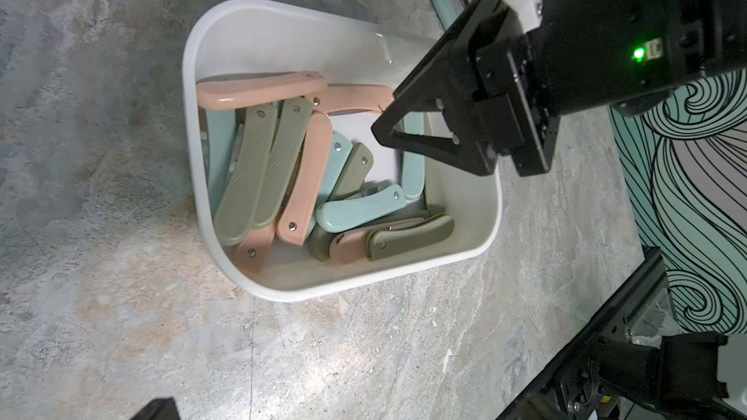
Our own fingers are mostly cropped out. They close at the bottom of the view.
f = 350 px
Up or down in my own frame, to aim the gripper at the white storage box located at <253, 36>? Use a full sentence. To aim directly at the white storage box located at <253, 36>, the end effector must shift, in its own frame, up.
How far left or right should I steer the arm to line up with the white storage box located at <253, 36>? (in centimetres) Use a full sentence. The left/right gap between the gripper fingers and the white storage box located at <253, 36> measures 5.8 cm left.
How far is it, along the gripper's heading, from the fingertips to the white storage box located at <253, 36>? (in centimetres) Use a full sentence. The white storage box located at <253, 36> lies ahead of the gripper tips, along the gripper axis, by 18.1 cm.
